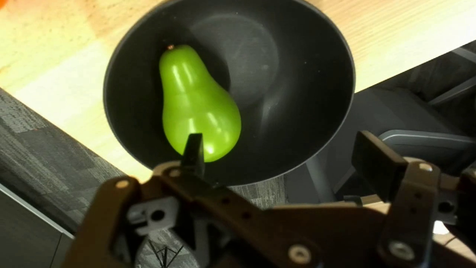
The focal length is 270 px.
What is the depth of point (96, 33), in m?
0.21
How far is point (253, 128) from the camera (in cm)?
27.2
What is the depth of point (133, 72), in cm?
19.2
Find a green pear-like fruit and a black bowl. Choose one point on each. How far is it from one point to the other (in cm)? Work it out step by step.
Green pear-like fruit: at (200, 108), depth: about 20.7 cm
Black bowl: at (270, 45), depth: about 22.9 cm
Offset in the image plane: about 7.7 cm
Depth offset = 22.9 - 20.7 = 2.2 cm
Distance = sqrt(offset in the image plane^2 + depth offset^2) = sqrt(7.7^2 + 2.2^2) = 8.0 cm
